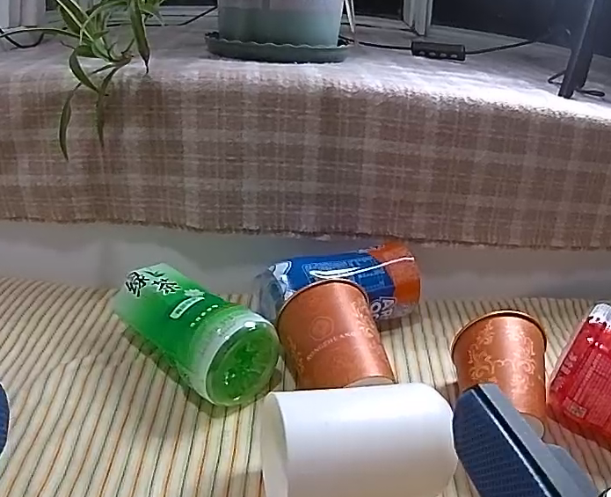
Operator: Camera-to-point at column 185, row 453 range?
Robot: Roughly 32 centimetres.
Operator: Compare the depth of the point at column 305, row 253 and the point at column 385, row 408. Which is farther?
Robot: The point at column 305, row 253.
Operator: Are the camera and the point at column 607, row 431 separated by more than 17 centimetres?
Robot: Yes.
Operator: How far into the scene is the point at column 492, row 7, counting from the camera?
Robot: Roughly 113 centimetres.
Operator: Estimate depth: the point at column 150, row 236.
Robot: Roughly 47 centimetres.
